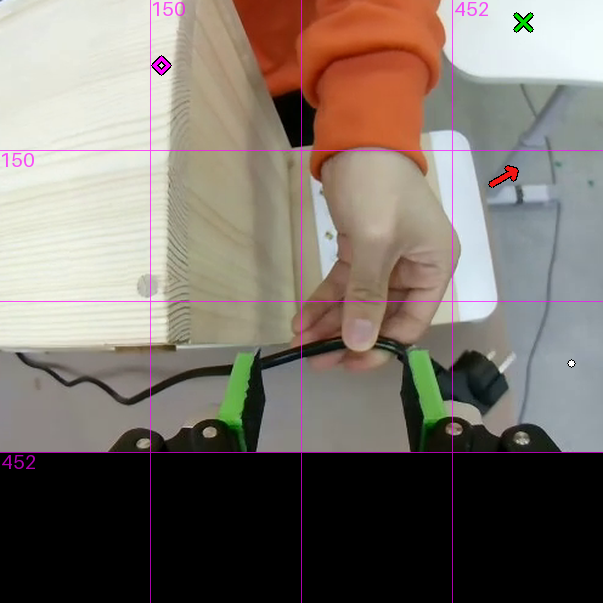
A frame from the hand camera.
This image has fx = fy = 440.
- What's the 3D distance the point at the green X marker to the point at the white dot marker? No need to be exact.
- Around 1.13 m.
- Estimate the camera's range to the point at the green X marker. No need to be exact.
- 0.55 m or so.
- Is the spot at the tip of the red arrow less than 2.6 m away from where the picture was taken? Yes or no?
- Yes.
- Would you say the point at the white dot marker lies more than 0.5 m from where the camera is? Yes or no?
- Yes.
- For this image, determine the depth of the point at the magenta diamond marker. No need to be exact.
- Somewhere near 0.17 m.
